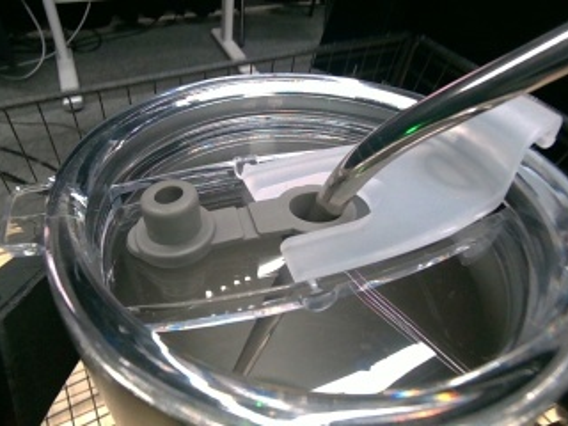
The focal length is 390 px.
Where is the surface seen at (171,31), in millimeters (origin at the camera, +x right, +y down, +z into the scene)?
(-564, -909, 1881)

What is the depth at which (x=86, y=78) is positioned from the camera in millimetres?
1529

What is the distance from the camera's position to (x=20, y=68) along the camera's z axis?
1.545 metres

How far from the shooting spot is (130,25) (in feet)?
6.136

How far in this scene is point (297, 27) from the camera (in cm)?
202.2

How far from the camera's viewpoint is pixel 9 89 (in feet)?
4.726

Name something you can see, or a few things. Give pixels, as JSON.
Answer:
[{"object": "steel straw", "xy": [481, 84]}]

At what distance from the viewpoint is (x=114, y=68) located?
1600mm

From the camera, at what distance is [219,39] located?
1822 millimetres

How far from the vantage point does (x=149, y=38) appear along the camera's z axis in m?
1.813
